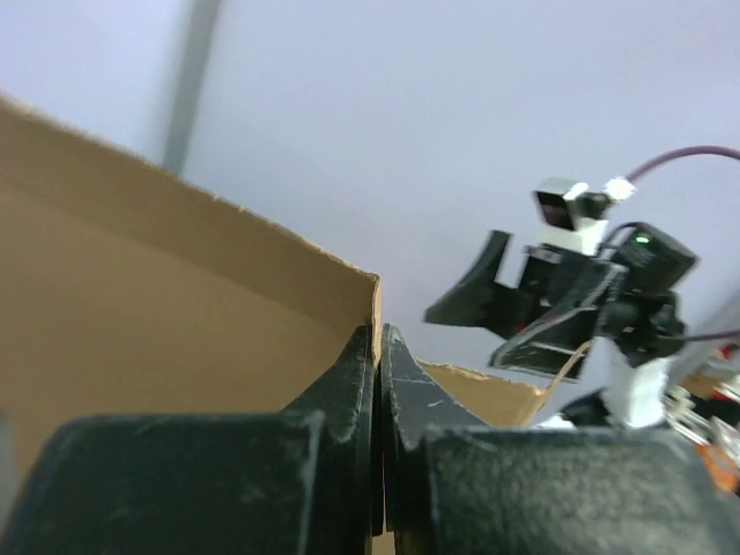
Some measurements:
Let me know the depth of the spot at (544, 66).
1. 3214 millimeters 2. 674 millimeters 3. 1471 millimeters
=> 2
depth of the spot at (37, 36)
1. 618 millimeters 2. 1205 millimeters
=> 1
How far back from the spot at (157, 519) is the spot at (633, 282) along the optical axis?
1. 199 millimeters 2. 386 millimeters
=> 2
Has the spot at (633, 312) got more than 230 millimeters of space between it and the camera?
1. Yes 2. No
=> 1
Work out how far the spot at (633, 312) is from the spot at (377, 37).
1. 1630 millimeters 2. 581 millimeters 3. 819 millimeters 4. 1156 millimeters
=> 2
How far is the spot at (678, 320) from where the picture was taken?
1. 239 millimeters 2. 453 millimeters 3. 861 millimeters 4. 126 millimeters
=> 2
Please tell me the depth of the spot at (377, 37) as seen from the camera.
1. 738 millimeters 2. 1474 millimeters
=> 1
